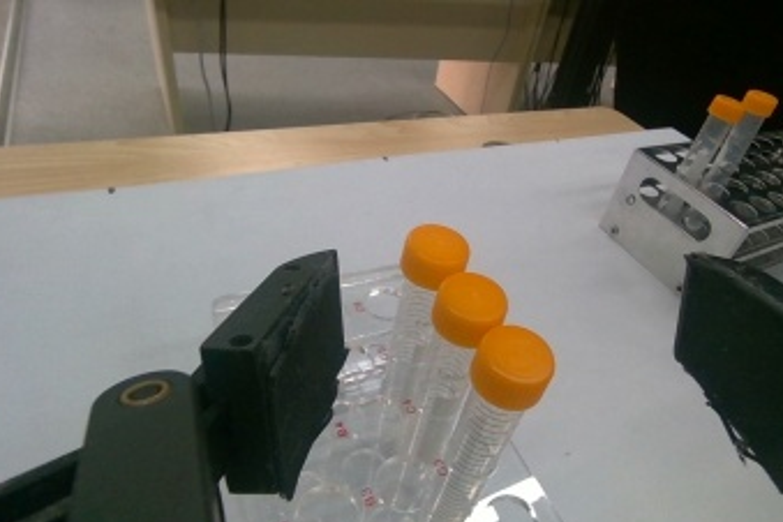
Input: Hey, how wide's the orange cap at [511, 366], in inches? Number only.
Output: 0.7
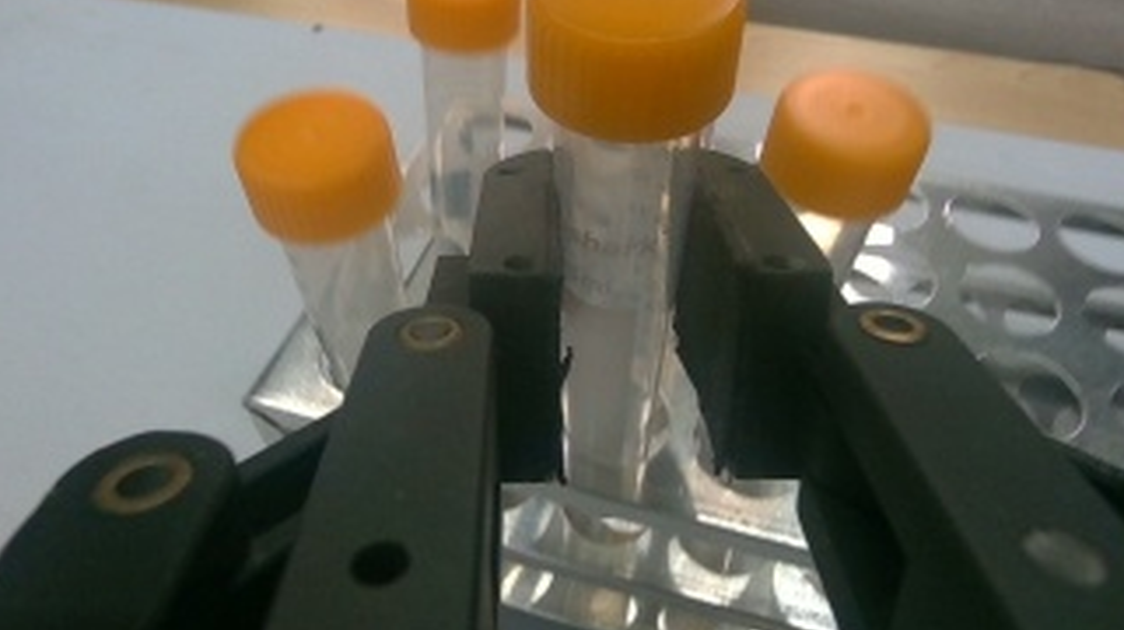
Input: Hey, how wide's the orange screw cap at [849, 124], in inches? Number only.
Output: 0.8
